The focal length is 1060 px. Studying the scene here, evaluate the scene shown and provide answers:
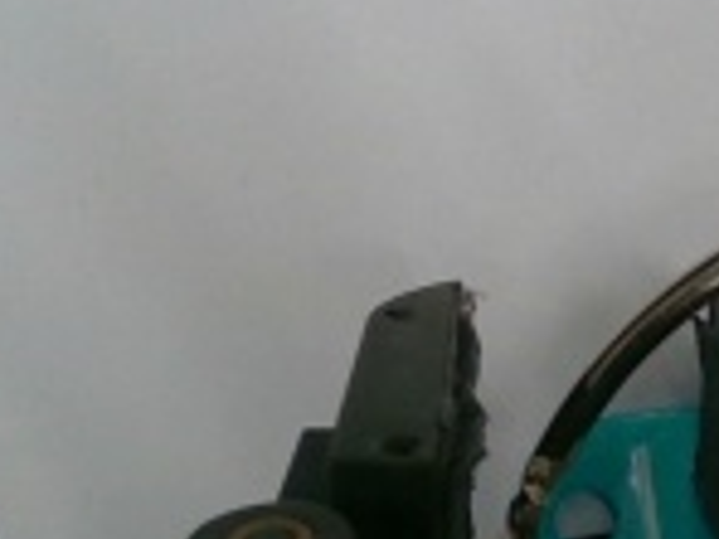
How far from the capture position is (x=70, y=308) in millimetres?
139

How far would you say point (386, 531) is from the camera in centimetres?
7.4

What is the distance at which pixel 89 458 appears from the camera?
13.6 cm

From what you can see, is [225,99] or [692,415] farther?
[225,99]

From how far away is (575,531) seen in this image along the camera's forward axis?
107 mm

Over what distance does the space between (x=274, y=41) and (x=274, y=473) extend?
0.175 feet

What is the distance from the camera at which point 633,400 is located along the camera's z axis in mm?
116

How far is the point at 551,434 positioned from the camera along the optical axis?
99 millimetres

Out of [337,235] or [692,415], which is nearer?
[692,415]

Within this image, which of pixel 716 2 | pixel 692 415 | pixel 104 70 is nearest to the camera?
pixel 692 415

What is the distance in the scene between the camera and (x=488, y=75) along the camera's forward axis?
12.6cm

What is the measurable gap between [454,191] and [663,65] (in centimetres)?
2.8

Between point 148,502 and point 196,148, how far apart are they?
0.145 feet

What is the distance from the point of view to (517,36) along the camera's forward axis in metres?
0.126

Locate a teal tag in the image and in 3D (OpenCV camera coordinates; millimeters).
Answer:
[638,502], at (27, 22, 98)

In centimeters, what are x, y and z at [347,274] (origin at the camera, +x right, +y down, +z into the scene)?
(-0.1, 0.1, 12.8)

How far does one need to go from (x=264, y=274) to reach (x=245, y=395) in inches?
0.59

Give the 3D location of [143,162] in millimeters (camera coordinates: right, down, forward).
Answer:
(-27, -13, 139)
